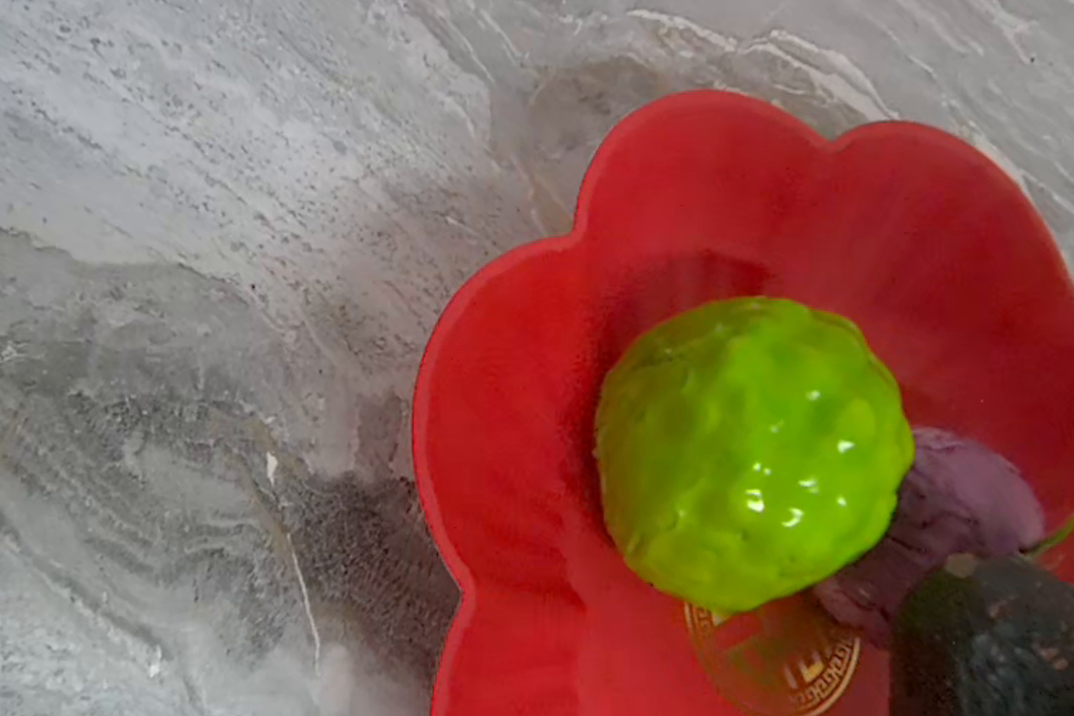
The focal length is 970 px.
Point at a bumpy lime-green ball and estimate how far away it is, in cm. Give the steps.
Pixel: (749, 424)
Endpoints: (603, 506), (897, 388)
Apparent size = sqrt((897 - 603)^2 + (506 - 388)^2) = 317 px
Real size: about 7.2 cm
Distance from the camera = focal length * real size / apparent size = 970 * 7.2 / 317 = 22.0 cm
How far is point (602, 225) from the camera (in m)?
0.242
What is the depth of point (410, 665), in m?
0.246
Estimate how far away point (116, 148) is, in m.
0.256
